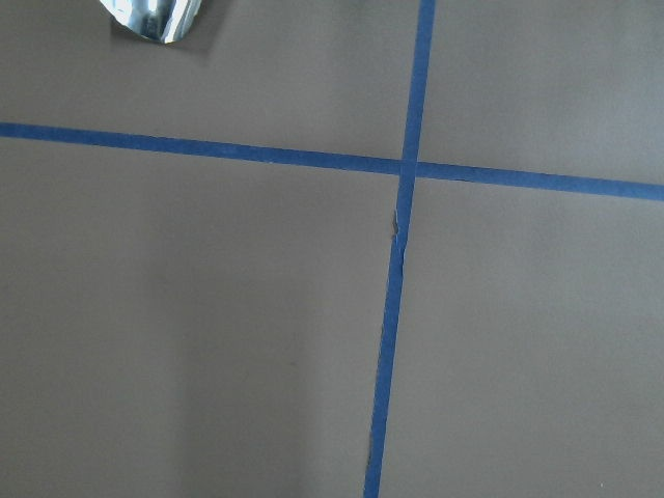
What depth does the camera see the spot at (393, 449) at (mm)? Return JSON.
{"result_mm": 325}
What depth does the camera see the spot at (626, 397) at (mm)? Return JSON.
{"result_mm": 317}
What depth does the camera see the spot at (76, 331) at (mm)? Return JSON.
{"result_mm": 334}
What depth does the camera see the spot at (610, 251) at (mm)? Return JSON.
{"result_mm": 314}
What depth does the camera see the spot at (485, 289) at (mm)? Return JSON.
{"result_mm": 319}
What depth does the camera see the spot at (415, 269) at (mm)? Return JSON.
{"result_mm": 321}
